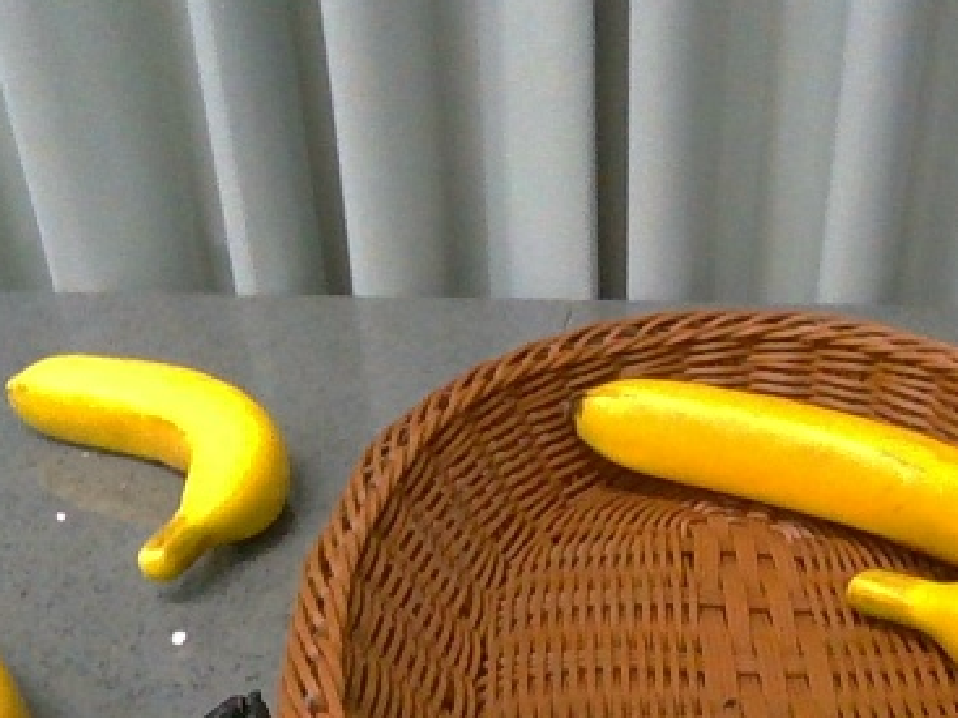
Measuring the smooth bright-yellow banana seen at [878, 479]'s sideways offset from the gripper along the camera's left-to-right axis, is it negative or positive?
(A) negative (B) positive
(B)
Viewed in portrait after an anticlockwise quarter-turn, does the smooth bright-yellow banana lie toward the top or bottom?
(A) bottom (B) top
(B)
